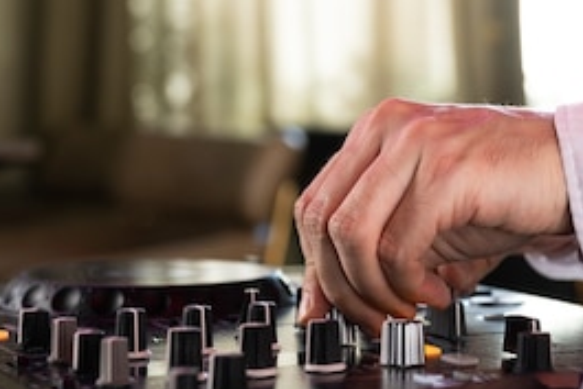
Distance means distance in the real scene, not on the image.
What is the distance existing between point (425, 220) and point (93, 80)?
14.6 feet

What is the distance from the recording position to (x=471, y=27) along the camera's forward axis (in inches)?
191

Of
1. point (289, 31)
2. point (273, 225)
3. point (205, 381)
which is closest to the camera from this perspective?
point (205, 381)

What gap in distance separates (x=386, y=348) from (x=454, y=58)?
4141mm

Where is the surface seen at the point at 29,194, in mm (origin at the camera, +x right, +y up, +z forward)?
(-759, 0, 5244)

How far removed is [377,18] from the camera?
4943 mm

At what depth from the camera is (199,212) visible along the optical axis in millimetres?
4052

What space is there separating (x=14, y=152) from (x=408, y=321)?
3.58m

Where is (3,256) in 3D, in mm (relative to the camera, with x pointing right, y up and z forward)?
(-642, -137, 4037)

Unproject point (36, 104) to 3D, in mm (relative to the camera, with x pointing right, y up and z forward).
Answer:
(-749, 265, 5303)

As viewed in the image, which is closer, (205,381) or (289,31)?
(205,381)

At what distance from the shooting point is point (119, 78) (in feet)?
16.8

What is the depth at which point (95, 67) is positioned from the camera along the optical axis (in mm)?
5208

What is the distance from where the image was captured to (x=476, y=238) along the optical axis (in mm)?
883

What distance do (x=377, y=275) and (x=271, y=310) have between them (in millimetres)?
71

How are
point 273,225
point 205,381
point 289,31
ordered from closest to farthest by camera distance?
1. point 205,381
2. point 273,225
3. point 289,31

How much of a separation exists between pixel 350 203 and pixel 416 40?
4142 millimetres

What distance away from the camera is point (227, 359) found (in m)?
0.71

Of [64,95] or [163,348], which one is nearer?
[163,348]

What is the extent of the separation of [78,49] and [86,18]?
9 cm

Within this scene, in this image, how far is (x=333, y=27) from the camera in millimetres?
5001

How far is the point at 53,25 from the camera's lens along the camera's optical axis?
204 inches

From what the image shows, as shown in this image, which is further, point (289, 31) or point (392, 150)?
point (289, 31)
